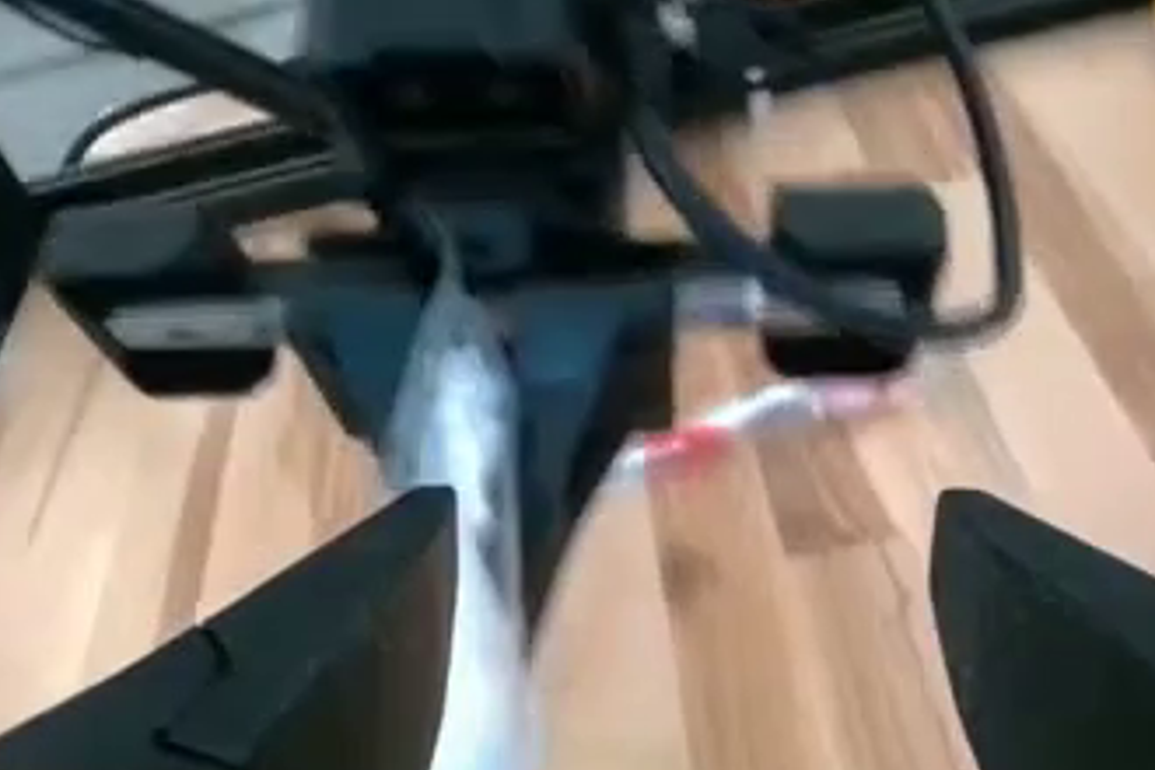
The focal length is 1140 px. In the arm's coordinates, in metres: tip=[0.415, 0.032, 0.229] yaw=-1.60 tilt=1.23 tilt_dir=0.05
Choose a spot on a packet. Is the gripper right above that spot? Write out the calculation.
Packet: at (484, 512)
Where the gripper would land: below the picture
Error right in the picture ≈ -0.042 m
Error up in the picture ≈ 0.057 m
Picture right, in the arm's axes = (cos(yaw), sin(yaw)) = (cos(-1.60), sin(-1.60)) = (-0.029, -1.000)
Picture up, in the arm's axes = (-sin(yaw), cos(yaw)) = (1.000, -0.029)
Move = error right × picture right + error up × picture up = -0.042 × (-0.029, -1.000) + 0.057 × (1.000, -0.029) = (0.058, 0.040) m
New position = tip + move = (0.415, 0.032) + (0.058, 0.040) = (0.473, 0.072) m
Distance to move = √(0.058² + 0.040²) = 0.070 m
Lined up (within 0.02 m)? 0.070 ≥ 0.02, so no
